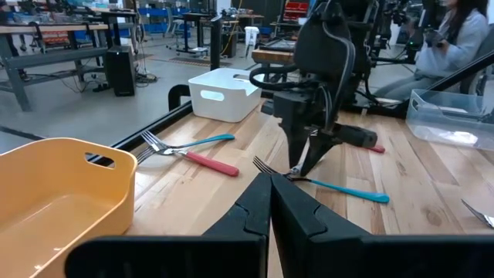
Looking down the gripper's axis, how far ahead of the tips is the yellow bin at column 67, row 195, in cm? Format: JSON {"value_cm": 16.8}
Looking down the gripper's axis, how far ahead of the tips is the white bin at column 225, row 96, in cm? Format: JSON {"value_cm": 44.2}
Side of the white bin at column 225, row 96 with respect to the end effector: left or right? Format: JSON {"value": "left"}
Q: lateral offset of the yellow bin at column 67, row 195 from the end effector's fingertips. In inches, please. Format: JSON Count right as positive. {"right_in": -9.3}
